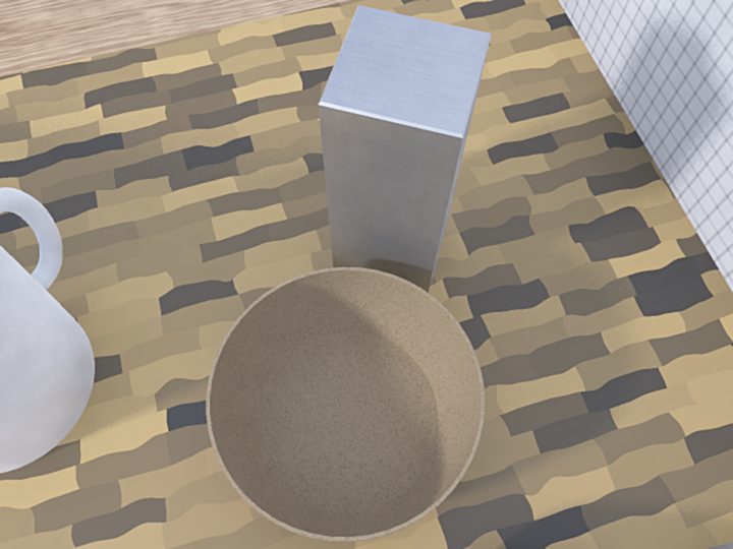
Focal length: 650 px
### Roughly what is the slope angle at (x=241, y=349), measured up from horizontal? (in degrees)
80

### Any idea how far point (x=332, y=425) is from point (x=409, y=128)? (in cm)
15.3

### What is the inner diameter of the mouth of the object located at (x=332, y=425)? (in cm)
11.0

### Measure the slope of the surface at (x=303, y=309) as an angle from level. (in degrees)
72

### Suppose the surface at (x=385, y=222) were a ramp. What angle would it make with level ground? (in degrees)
90

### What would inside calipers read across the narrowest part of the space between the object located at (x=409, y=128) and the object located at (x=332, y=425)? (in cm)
1.1

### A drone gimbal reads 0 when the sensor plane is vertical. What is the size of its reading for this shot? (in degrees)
65

